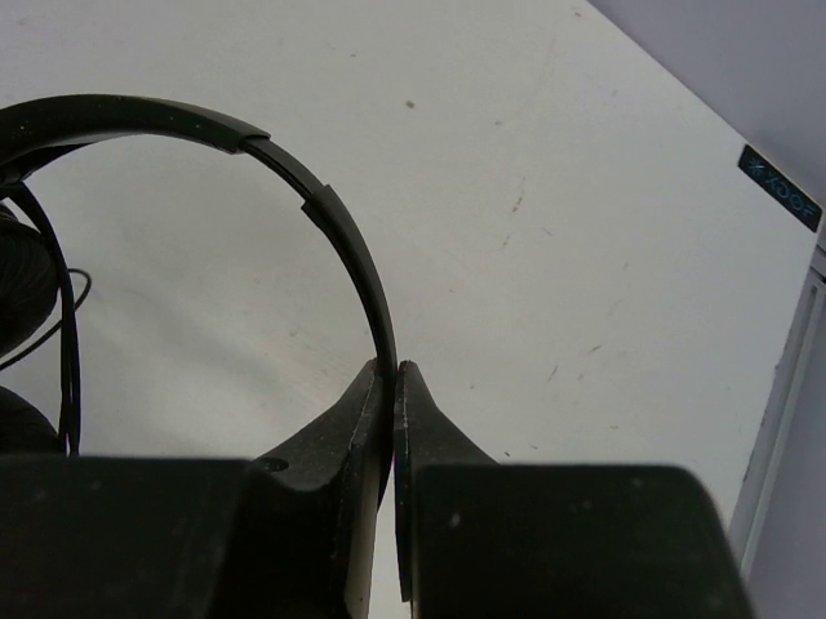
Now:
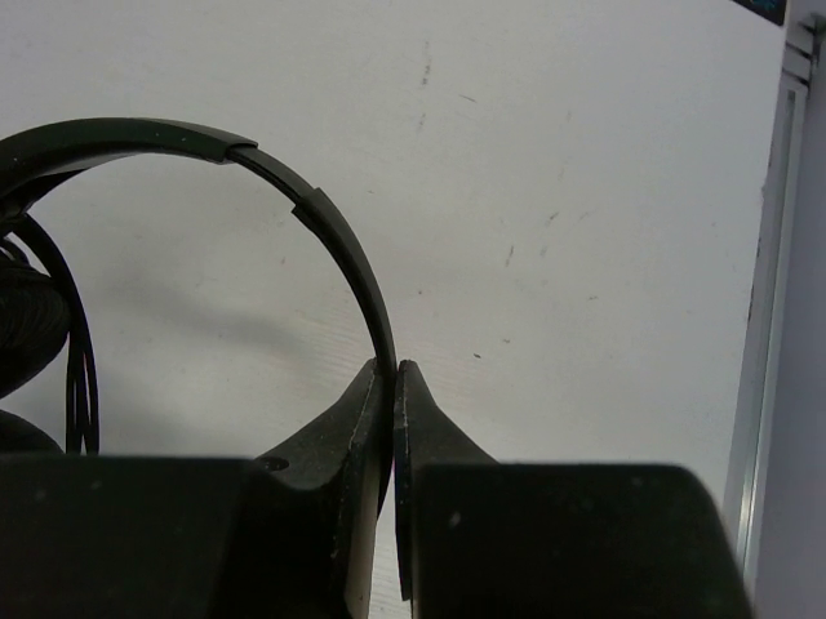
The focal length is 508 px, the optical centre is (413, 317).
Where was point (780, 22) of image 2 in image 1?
[813, 228]
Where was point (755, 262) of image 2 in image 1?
[759, 429]
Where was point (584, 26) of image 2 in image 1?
[652, 193]
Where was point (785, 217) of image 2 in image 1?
[791, 394]
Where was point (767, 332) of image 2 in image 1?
[758, 494]
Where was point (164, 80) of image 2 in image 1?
[308, 160]
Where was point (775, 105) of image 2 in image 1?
[799, 296]
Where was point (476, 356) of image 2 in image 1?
[506, 454]
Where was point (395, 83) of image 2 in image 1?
[491, 205]
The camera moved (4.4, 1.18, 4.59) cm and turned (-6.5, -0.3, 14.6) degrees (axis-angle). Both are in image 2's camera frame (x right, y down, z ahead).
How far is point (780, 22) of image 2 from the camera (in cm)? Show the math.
Same point in image 1: (813, 228)
Lens distortion: small
Corrected for the turn = (813, 228) rotated by (6.5, 0.3, -14.6) degrees = (789, 63)
Shift in y = 63 − 22 = 41 px
Pixels from centre = 63 − 317 = -254 px
Depth = (focal length × move down − pixels from centre × move ahead) / shift = (508 × 1.18 − (-254) × 4.59) / 41 = (599.44 − (-1165.86)) / 41 = 1765.3 / 41 = 43.1 cm
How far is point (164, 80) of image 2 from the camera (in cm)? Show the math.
Same point in image 1: (308, 160)
Lens distortion: small
Corrected for the turn = (308, 160) rotated by (6.5, 0.3, -14.6) degrees = (262, 128)
Shift in x = 262 − 164 = 98 px
Pixels from centre = 262 − 413 = -151 px
Depth = (focal length × move right − pixels from centre × move ahead) / shift = (508 × 4.4 − (-151) × 4.59) / 98 = (2235.2 − (-693.09)) / 98 = 2928.29 / 98 = 29.9 cm
